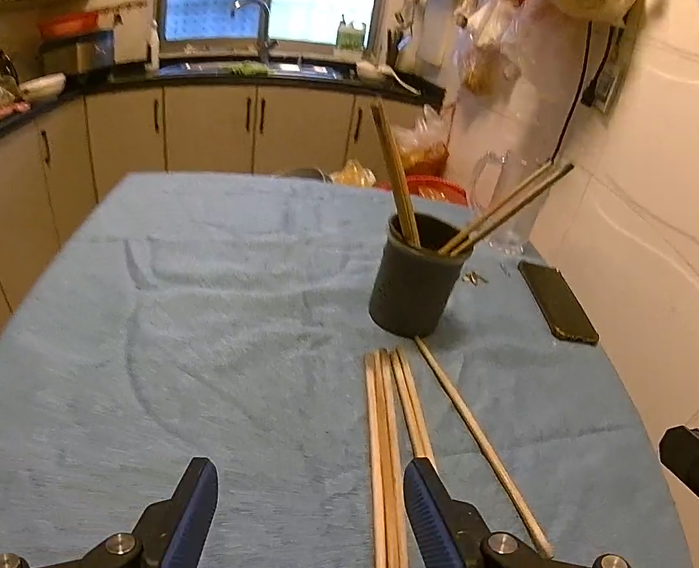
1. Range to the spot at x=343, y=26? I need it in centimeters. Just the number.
169.5
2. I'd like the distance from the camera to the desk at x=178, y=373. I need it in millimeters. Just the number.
294
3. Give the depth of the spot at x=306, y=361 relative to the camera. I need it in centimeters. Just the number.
33.2
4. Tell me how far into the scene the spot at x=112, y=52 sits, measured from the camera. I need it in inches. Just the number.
50.4
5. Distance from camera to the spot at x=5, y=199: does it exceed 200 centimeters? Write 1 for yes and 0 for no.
0
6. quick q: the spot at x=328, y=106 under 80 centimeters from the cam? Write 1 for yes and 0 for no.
0
